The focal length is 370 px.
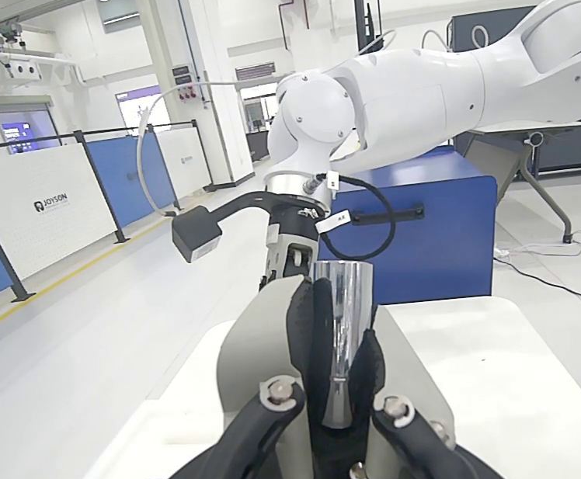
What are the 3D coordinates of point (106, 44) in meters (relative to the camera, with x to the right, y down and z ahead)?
(-2.762, -2.906, 6.437)

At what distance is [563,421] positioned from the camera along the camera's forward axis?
35.3cm

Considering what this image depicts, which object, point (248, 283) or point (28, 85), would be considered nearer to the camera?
point (248, 283)

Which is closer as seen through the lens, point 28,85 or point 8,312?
point 8,312

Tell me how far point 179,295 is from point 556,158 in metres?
3.925

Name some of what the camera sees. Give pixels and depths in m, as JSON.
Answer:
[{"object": "lock", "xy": [343, 309], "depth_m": 0.119}]

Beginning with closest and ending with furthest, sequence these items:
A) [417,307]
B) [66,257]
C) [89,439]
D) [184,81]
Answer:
[417,307] → [89,439] → [66,257] → [184,81]

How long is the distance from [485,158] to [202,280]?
2.253m

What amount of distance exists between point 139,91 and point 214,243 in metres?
6.849

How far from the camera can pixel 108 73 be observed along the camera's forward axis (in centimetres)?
653.7

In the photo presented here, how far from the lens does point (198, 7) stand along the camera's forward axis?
5.437 meters

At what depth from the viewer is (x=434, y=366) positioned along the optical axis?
0.502 metres

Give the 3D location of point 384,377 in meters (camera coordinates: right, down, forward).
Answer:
(0.026, 0.037, 0.096)

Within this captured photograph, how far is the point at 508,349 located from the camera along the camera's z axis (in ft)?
1.640

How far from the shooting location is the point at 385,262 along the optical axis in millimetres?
762

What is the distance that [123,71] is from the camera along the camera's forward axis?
6.495 meters

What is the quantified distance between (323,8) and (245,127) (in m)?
2.622

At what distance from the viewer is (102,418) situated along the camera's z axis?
149.0cm
